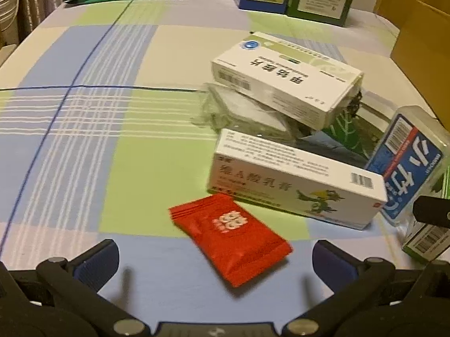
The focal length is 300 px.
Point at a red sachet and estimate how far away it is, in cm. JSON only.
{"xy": [239, 245], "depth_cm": 16.7}
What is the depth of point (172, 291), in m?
0.167
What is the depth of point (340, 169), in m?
0.196
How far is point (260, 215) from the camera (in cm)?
21.1
